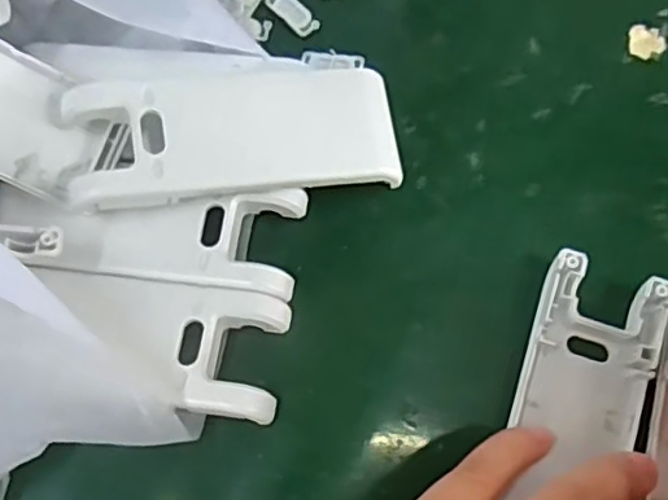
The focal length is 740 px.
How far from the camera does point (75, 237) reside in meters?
0.23

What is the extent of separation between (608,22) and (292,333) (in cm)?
16.5

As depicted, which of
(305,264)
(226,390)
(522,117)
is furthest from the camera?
(522,117)

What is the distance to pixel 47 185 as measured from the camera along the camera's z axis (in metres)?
0.23

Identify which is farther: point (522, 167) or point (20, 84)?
point (522, 167)

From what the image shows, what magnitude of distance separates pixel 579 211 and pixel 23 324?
18.1cm

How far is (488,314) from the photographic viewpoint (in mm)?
239

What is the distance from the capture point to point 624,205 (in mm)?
260

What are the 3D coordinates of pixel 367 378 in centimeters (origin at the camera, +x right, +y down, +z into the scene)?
(1.0, 4.2, 23.0)

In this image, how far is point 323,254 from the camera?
240 millimetres

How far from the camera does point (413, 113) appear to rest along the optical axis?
256 mm

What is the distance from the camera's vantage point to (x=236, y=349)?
0.23 meters

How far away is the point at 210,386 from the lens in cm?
21.3

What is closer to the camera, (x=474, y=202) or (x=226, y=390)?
(x=226, y=390)

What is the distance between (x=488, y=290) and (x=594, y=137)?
71 millimetres

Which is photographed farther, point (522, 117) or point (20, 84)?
point (522, 117)

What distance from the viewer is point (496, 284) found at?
0.24 m

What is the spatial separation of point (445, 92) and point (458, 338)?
86 mm

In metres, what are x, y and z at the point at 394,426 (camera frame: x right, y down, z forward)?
(0.019, 0.056, 0.227)

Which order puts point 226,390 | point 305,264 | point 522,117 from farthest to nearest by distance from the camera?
point 522,117 > point 305,264 > point 226,390

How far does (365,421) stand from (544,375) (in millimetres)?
60

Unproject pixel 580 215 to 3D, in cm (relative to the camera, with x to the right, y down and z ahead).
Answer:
(8.4, -1.0, 25.7)
